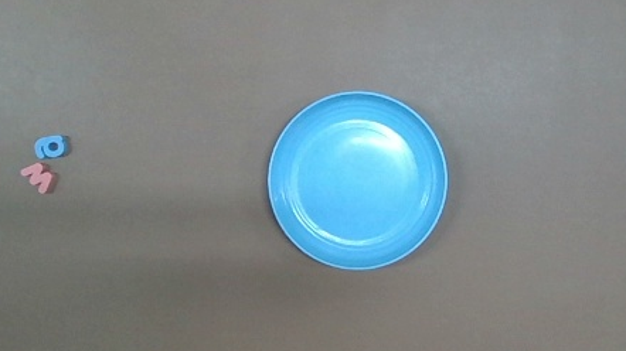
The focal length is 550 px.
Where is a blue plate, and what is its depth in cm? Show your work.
Pixel: (357, 170)
Endpoints: (268, 181), (446, 181)
Span in pixels = 446 - 268 = 178 px
Physical span ≈ 19.6 cm
Distance from the camera = focal length * physical span / span in pixels = 550 * 19.6 / 178 = 60.6 cm
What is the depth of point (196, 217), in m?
0.624
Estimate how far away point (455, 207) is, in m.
0.628
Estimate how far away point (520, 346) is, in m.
0.636
